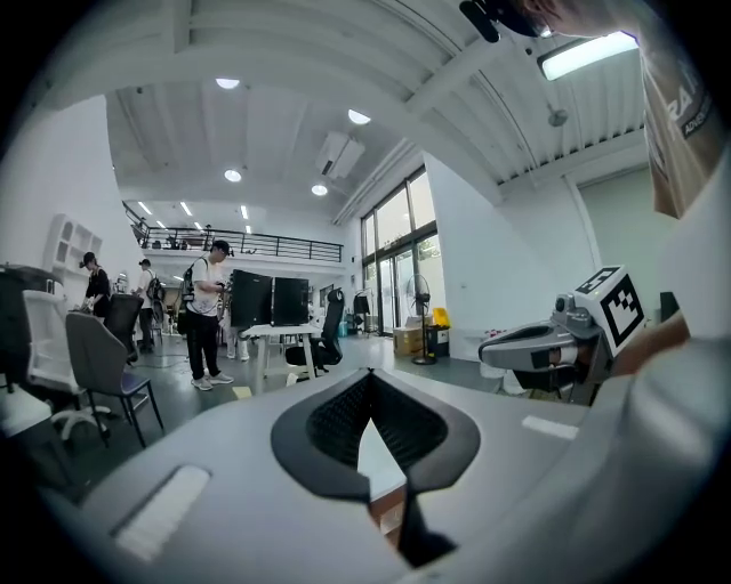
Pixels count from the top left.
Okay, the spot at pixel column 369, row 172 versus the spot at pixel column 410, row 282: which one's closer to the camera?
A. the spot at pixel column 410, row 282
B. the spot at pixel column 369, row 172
A
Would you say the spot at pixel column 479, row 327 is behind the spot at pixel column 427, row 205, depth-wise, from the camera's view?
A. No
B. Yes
A
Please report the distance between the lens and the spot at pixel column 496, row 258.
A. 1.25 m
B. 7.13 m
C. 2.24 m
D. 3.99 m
C
